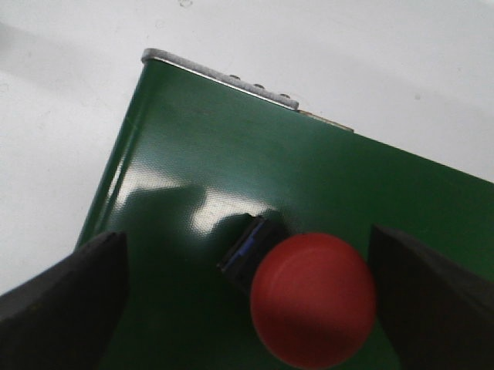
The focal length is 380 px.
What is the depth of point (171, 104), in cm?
18.4
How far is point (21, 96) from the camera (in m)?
0.239
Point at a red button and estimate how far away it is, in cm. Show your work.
Position in the image: (312, 293)
Endpoints: (251, 301), (375, 301)
Size in pixels = 375 - 251 = 124 px
Actual size ≈ 3.6 cm
Depth = focal length · actual size / size in pixels = 380 · 3.6 / 124 = 11.0 cm
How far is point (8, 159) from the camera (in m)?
0.234
